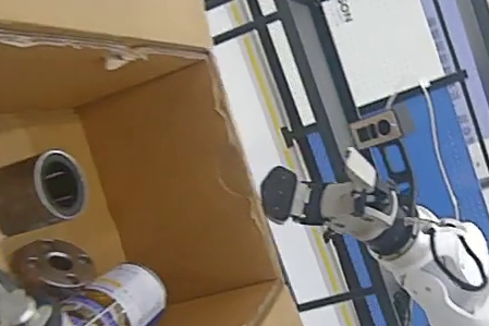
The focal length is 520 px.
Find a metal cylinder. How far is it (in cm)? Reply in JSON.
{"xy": [34, 193], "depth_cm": 34.0}
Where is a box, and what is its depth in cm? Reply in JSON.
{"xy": [63, 29], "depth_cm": 28.0}
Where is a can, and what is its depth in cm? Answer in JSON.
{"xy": [121, 301], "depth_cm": 40.6}
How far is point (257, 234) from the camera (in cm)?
47.0
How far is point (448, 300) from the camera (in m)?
0.571
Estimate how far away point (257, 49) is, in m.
3.377
